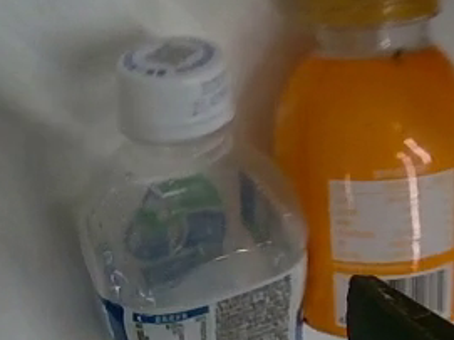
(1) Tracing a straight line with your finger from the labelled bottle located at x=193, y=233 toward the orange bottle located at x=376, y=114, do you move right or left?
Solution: Right
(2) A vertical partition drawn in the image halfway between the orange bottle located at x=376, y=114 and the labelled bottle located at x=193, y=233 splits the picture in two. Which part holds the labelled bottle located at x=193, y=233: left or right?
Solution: Left
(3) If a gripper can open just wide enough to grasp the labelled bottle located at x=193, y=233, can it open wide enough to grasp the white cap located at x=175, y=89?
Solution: Yes
